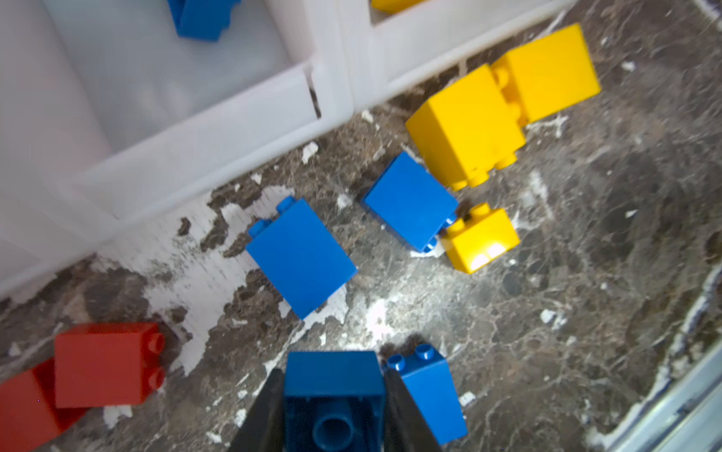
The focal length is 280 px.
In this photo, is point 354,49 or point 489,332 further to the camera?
point 489,332

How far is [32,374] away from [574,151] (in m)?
0.30

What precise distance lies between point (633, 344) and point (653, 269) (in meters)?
0.04

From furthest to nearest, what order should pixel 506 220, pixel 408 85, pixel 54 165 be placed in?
pixel 506 220 > pixel 408 85 > pixel 54 165

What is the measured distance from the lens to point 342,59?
0.10 m

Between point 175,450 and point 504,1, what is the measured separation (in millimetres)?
253

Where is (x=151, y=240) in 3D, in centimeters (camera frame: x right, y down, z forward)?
(-10.9, 0.7, 13.8)

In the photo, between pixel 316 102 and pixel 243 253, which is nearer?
pixel 316 102

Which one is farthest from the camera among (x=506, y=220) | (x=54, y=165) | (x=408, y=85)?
(x=506, y=220)

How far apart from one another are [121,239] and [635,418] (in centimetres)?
30.7

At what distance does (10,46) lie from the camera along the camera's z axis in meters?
0.09

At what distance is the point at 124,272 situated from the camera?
0.445 feet

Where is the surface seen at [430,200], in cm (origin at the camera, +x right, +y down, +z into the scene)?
(3.3, -1.2, 14.6)

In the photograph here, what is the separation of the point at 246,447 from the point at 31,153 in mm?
108

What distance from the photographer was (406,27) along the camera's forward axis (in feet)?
0.37

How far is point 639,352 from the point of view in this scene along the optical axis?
189 mm

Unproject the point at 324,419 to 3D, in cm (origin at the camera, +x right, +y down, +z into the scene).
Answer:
(-1.2, 5.5, 8.8)

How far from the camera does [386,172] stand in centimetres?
14.2

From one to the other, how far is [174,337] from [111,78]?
126 mm

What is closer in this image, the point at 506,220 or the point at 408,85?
the point at 408,85

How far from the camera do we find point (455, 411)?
0.497 ft

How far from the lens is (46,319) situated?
12.9cm

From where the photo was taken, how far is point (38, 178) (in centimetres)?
8.2
